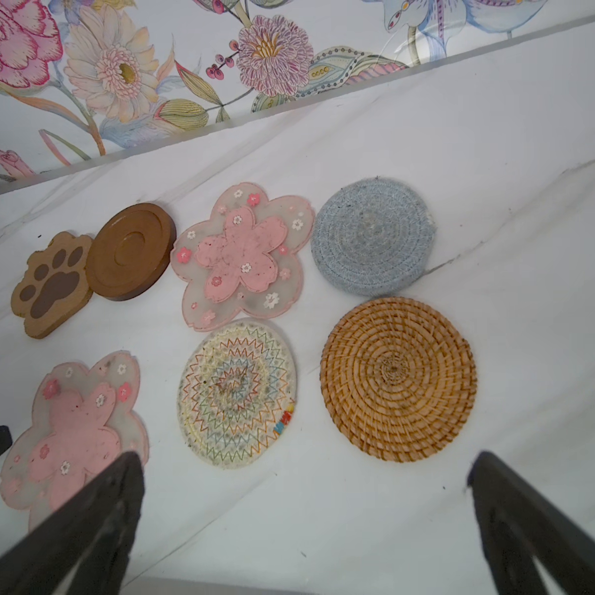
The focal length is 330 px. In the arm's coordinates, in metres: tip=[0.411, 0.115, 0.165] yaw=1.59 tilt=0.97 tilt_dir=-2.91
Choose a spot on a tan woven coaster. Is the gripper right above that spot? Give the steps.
Tan woven coaster: at (398, 378)
Going straight down, the gripper lands at: (368, 466)
Error right in the picture ~ 0.027 m
Error up in the picture ~ 0.051 m
Picture right, in the arm's axes = (cos(yaw), sin(yaw)) = (cos(1.59), sin(1.59)) = (-0.019, 1.000)
Picture up, in the arm's axes = (-sin(yaw), cos(yaw)) = (-1.000, -0.019)
Move = error right * picture right + error up * picture up = 0.027 * (-0.019, 1.000) + 0.051 * (-1.000, -0.019) = (-0.052, 0.026) m
New position = tip + move = (0.411, 0.115) + (-0.052, 0.026) = (0.359, 0.141) m
Distance to move = sqrt((-0.052)**2 + 0.026**2) = 0.058 m
Lined up (within 0.02 m)? 0.058 >= 0.02, so no
